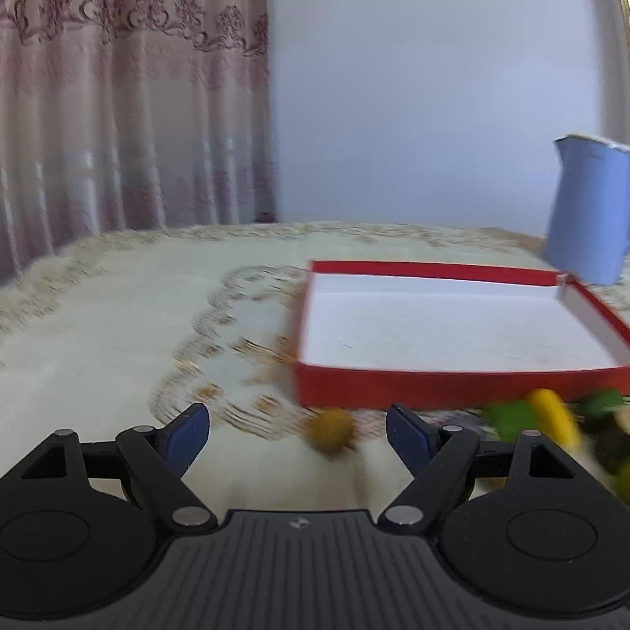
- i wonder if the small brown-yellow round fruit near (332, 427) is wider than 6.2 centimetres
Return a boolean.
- False
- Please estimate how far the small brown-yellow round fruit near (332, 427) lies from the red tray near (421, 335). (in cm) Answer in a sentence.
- The Euclidean distance from the small brown-yellow round fruit near (332, 427) to the red tray near (421, 335) measures 14.9 centimetres.
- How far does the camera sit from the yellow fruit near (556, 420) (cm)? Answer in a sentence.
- The estimated depth of the yellow fruit near (556, 420) from the camera is 17.6 centimetres.
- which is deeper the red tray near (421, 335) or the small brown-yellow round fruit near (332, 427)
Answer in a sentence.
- Between the small brown-yellow round fruit near (332, 427) and the red tray near (421, 335), the one that lies farther from the camera is the red tray.
